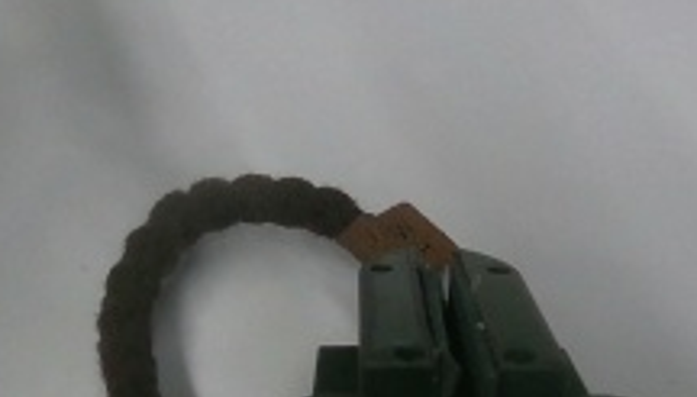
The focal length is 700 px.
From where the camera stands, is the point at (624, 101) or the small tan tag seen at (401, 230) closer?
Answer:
the small tan tag seen at (401, 230)
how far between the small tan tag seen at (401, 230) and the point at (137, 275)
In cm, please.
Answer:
5 centimetres
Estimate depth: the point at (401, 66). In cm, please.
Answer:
15 centimetres
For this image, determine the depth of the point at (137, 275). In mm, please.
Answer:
119 millimetres
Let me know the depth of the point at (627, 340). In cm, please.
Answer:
12 centimetres
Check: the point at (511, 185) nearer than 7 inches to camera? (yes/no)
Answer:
yes
